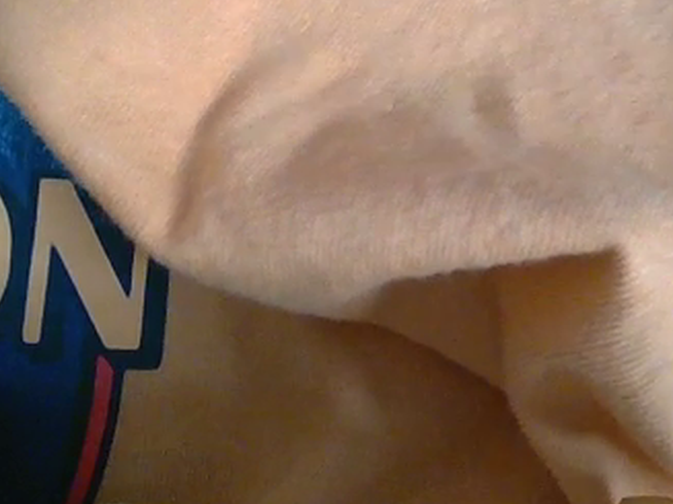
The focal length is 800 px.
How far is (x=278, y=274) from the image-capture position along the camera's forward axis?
3.48 inches

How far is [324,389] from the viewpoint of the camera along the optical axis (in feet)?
0.33

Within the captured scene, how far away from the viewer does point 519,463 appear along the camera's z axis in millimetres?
107

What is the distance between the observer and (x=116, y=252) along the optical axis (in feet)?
0.32

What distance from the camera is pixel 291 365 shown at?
102mm

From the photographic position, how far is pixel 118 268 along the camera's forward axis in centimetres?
9.9
